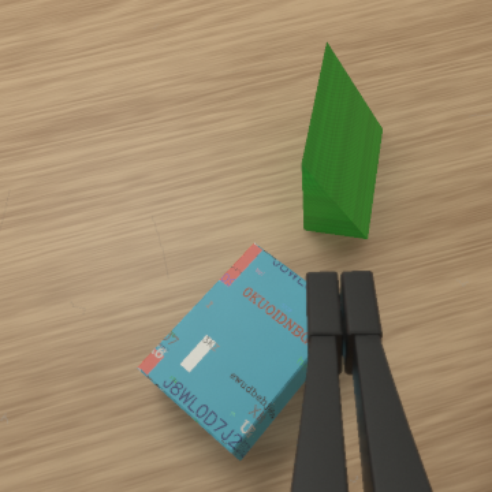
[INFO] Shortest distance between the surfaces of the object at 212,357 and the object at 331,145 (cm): 3
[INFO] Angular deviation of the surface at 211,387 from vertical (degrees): 90
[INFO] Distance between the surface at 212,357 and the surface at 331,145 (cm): 11
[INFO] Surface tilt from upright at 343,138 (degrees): 29
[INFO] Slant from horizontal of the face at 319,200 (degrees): 90
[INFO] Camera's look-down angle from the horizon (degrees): 63
